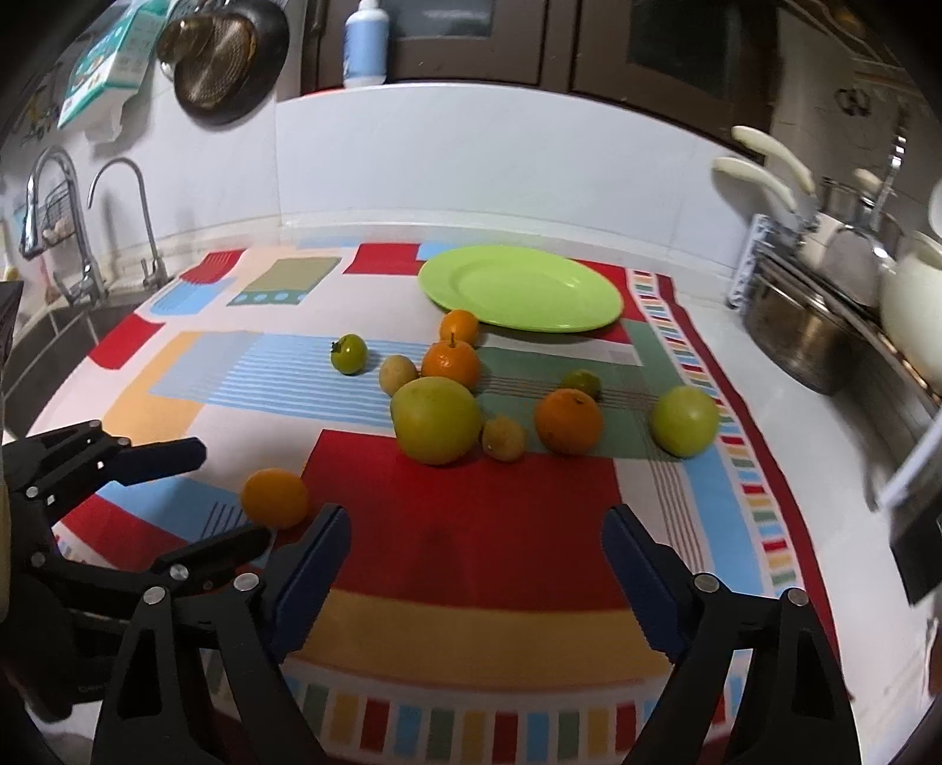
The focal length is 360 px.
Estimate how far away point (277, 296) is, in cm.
35.6
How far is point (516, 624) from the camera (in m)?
0.142
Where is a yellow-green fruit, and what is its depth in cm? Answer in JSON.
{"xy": [436, 415], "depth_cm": 18.3}
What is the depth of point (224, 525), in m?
0.160
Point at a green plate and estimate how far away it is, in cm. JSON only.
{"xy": [518, 288], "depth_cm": 38.8}
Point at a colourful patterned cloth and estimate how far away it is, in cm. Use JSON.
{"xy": [476, 631], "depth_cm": 13.9}
